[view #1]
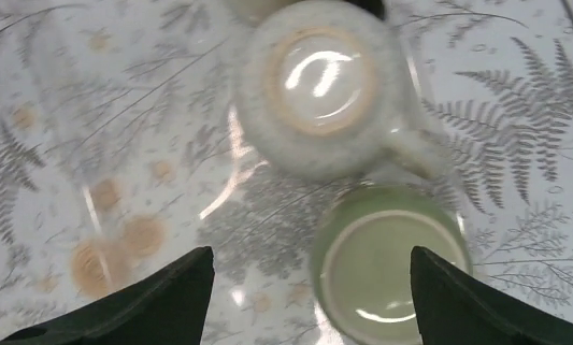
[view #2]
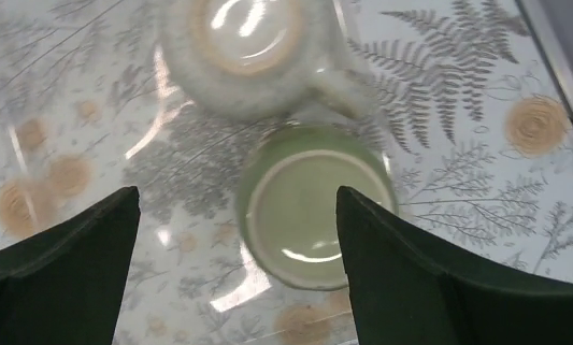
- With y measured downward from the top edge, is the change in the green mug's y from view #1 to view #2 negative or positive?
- Negative.
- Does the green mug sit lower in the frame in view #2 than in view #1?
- No.
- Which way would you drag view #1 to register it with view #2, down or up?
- Up.
